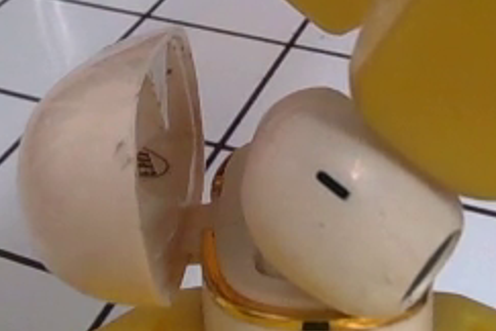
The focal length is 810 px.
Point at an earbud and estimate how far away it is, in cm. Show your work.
Position in the image: (360, 229)
Opposite edges: (256, 133), (427, 291)
Size in the image = sqrt((427 - 256)**2 + (291 - 133)**2) = 233 px
Physical size ~ 1.9 cm
Depth = focal length * physical size / size in the image = 810 * 1.9 / 233 = 6.6 cm
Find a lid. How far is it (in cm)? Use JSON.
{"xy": [109, 176], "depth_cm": 6.6}
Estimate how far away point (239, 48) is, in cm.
49.2
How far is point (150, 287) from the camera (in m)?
0.069
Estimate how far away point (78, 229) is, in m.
0.067
